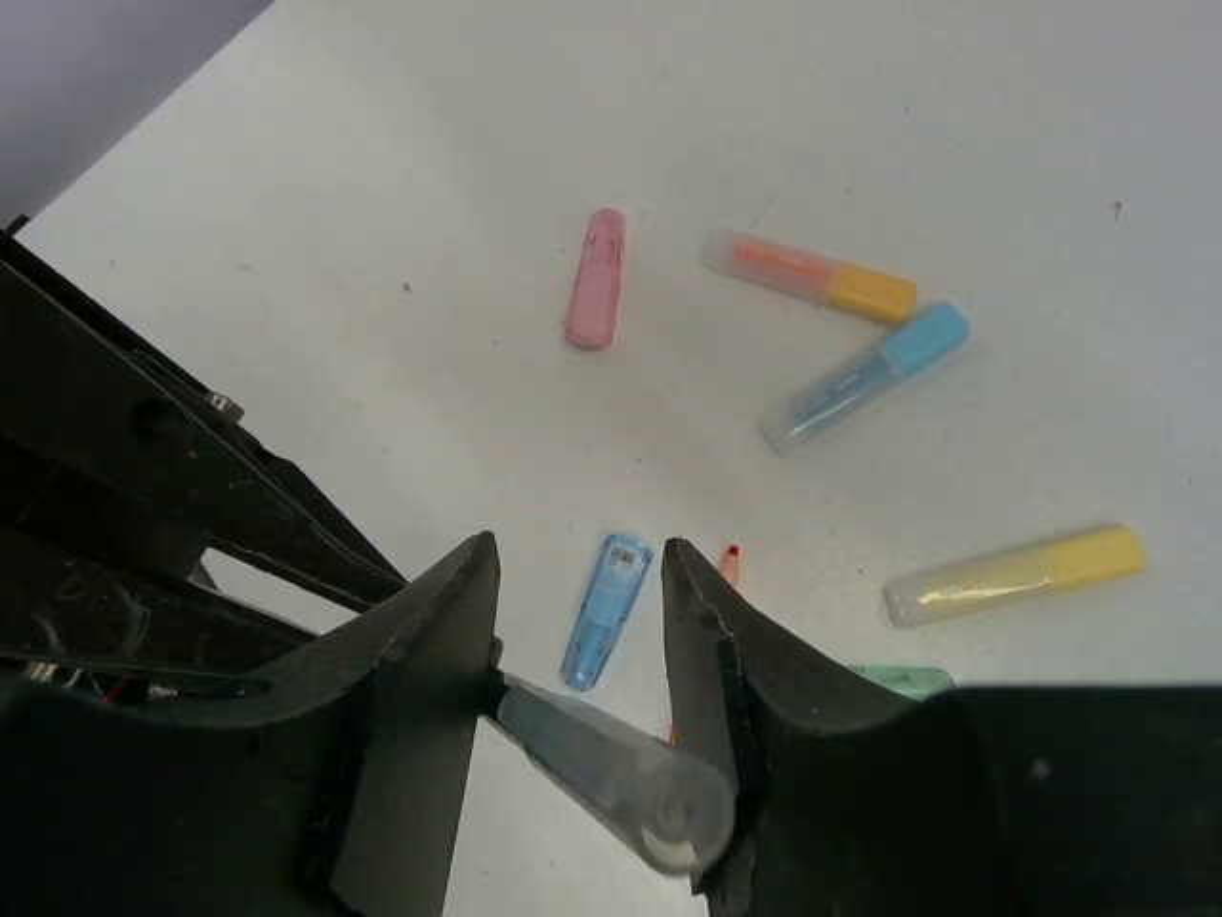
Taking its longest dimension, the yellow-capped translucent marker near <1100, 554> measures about 120 millimetres.
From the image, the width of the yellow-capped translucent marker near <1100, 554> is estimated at 23 millimetres.
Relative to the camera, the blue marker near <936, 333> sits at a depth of 390 millimetres.
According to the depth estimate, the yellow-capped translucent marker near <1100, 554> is 357 millimetres from the camera.
